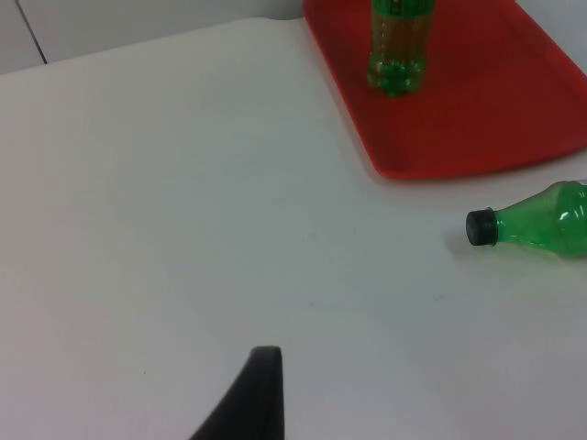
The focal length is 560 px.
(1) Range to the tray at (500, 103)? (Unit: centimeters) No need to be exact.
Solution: It's roughly 60 cm from the lens.
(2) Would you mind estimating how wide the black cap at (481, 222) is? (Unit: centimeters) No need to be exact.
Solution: Looks like 2 cm.
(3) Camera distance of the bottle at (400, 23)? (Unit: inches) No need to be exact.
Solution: 22 in.
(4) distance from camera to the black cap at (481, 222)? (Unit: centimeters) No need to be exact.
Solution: 46 cm.
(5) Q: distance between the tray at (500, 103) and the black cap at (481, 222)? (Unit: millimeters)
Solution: They're about 207 mm apart.
